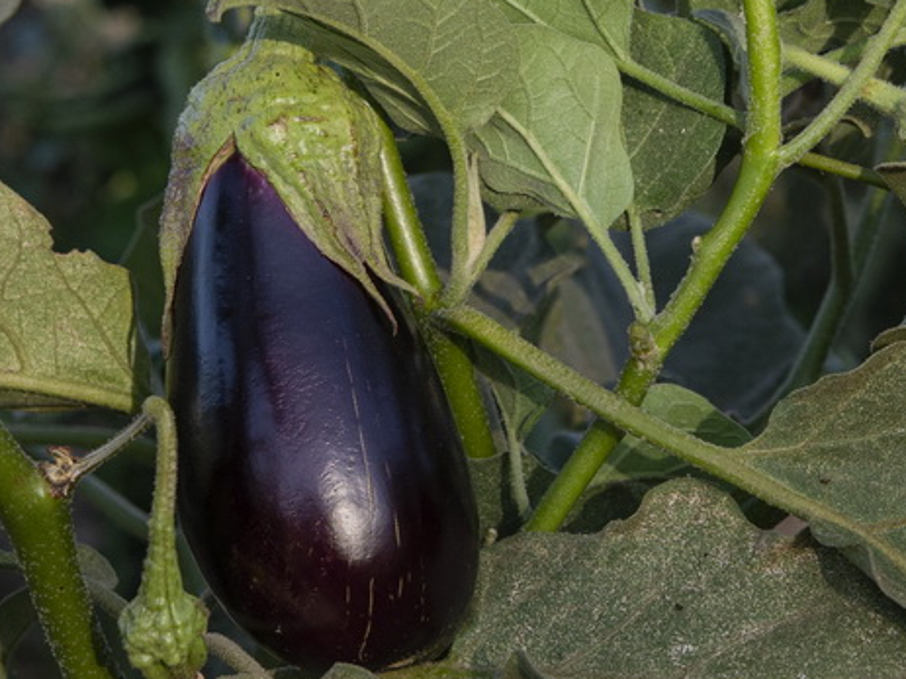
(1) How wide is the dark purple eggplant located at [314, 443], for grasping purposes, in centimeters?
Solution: 6.9 centimeters
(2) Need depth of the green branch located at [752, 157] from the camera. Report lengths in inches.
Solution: 29.1 inches
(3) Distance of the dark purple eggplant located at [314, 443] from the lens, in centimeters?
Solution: 69.5 centimeters
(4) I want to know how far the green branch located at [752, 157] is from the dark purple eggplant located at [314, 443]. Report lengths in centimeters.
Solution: 13.6 centimeters
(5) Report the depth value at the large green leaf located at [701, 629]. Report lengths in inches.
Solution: 29.1 inches
